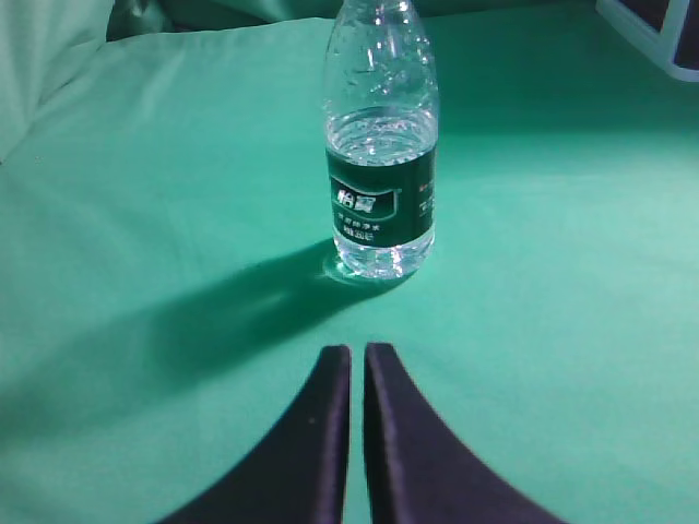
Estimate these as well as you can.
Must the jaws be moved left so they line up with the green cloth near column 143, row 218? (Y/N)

Y

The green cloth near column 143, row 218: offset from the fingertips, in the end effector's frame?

0.153 m to the left, 0.050 m down, 0.269 m forward

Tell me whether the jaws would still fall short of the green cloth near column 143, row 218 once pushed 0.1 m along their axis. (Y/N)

Y

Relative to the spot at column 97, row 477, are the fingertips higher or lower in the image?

higher

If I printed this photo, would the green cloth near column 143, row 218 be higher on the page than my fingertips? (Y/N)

Y

